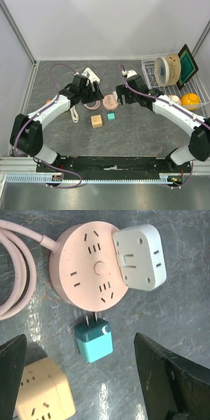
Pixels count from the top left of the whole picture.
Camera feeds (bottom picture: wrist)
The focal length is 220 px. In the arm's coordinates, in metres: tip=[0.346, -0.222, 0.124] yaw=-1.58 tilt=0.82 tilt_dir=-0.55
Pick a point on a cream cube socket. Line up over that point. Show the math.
Cream cube socket: pixel (43, 404)
Where the gripper would land: (32, 311)
Offset right in the image ≈ -0.008 m (measured in the arm's xy plane; from this camera angle, the point appears right of the landing spot)
Offset up in the image ≈ -0.084 m
Image right, in the arm's axes = (cos(yaw), sin(yaw)) = (cos(-1.58), sin(-1.58)) = (-0.009, -1.000)
Image up, in the arm's axes = (-sin(yaw), cos(yaw)) = (1.000, -0.009)
Move = offset right × image right + offset up × image up = -0.008 × (-0.009, -1.000) + (-0.084) × (1.000, -0.009) = (-0.084, 0.009) m
Target = tip + move = (0.346, -0.222) + (-0.084, 0.009) = (0.262, -0.213) m
Length of the move = √((-0.084)² + 0.009²) = 0.084 m
Lined up already (within 0.02 m)? 0.084 ≥ 0.02, so no
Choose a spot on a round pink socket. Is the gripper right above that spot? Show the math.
Round pink socket: pixel (89, 271)
Where the gripper would land: (32, 311)
Offset right in the image ≈ 0.058 m
Offset up in the image ≈ 0.046 m
Image right, in the arm's axes = (cos(yaw), sin(yaw)) = (cos(-1.58), sin(-1.58)) = (-0.009, -1.000)
Image up, in the arm's axes = (-sin(yaw), cos(yaw)) = (1.000, -0.009)
Move = offset right × image right + offset up × image up = 0.058 × (-0.009, -1.000) + 0.046 × (1.000, -0.009) = (0.045, -0.058) m
Target = tip + move = (0.346, -0.222) + (0.045, -0.058) = (0.391, -0.280) m
Length of the move = √(0.045² + (-0.058)²) = 0.073 m
Lined up (within 0.02 m)? 0.073 ≥ 0.02, so no
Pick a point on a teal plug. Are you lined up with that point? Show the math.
Teal plug: pixel (93, 340)
Where the gripper would land: (32, 311)
Offset right in the image ≈ 0.066 m
Offset up in the image ≈ -0.037 m
Image right, in the arm's axes = (cos(yaw), sin(yaw)) = (cos(-1.58), sin(-1.58)) = (-0.009, -1.000)
Image up, in the arm's axes = (-sin(yaw), cos(yaw)) = (1.000, -0.009)
Move = offset right × image right + offset up × image up = 0.066 × (-0.009, -1.000) + (-0.037) × (1.000, -0.009) = (-0.038, -0.066) m
Target = tip + move = (0.346, -0.222) + (-0.038, -0.066) = (0.308, -0.288) m
Length of the move = √((-0.038)² + (-0.066)²) = 0.076 m
Lined up (within 0.02 m)? 0.076 ≥ 0.02, so no
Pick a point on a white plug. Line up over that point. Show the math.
White plug: pixel (140, 257)
Where the gripper would land: (32, 311)
Offset right in the image ≈ 0.090 m
Offset up in the image ≈ 0.059 m
Image right, in the arm's axes = (cos(yaw), sin(yaw)) = (cos(-1.58), sin(-1.58)) = (-0.009, -1.000)
Image up, in the arm's axes = (-sin(yaw), cos(yaw)) = (1.000, -0.009)
Move = offset right × image right + offset up × image up = 0.090 × (-0.009, -1.000) + 0.059 × (1.000, -0.009) = (0.058, -0.091) m
Target = tip + move = (0.346, -0.222) + (0.058, -0.091) = (0.404, -0.313) m
Length of the move = √(0.058² + (-0.091)²) = 0.108 m
Lined up already (within 0.02 m)? 0.108 ≥ 0.02, so no
